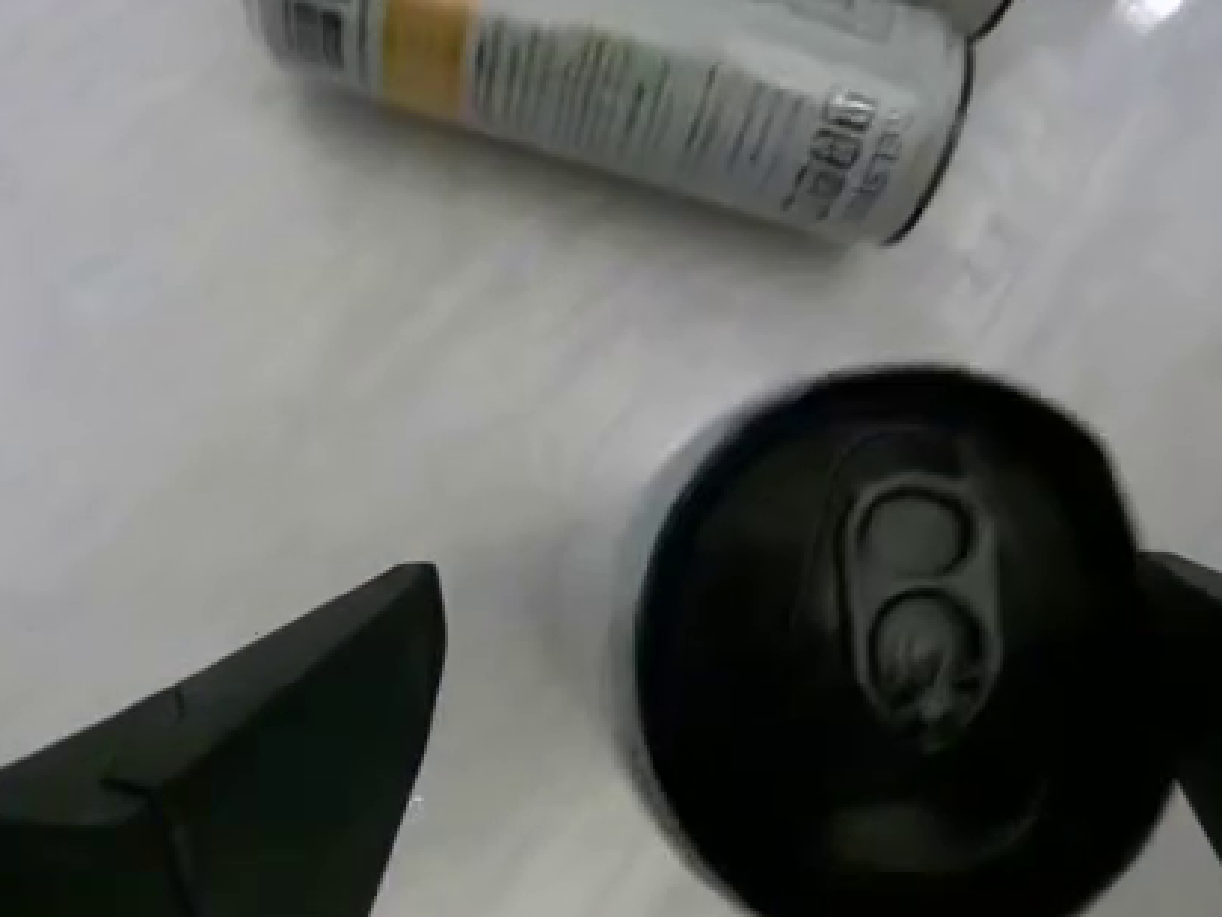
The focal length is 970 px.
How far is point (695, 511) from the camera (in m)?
0.090
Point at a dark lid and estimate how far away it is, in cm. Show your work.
Pixel: (906, 758)
Edges: (639, 707), (1138, 632)
Apparent span = √((1138 - 639)² + (707 - 632)²) = 505 px
Physical span ≈ 4.9 cm
Distance = focal length × physical span / apparent span = 970 × 4.9 / 505 = 9.4 cm
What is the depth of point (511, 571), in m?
0.233
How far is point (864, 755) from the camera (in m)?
0.087
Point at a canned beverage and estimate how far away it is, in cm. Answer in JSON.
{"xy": [621, 43], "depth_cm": 19.5}
